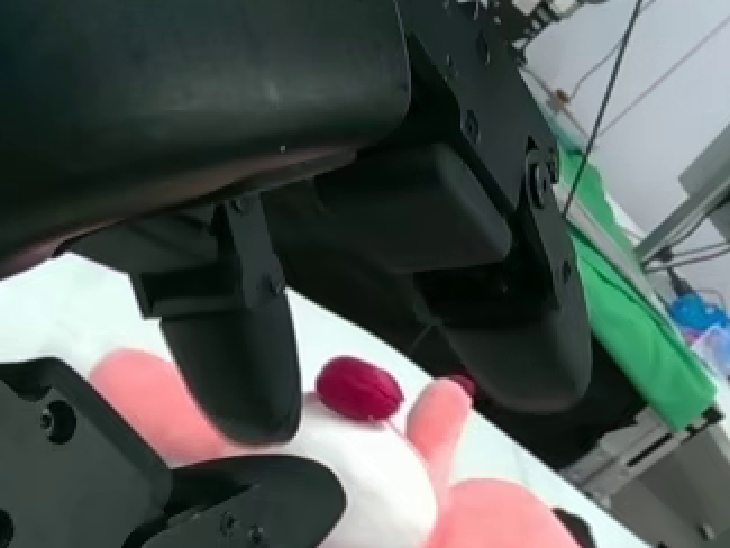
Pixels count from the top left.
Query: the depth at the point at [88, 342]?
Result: Somewhere near 41.0cm.
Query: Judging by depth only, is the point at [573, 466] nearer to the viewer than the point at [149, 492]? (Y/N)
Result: N
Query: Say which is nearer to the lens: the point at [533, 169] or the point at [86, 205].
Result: The nearer one is the point at [86, 205].
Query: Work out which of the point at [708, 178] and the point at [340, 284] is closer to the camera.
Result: It looks like the point at [340, 284] is nearer.
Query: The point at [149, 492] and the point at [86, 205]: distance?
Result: I get 4.5cm.
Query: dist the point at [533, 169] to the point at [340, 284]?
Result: ~78.1cm
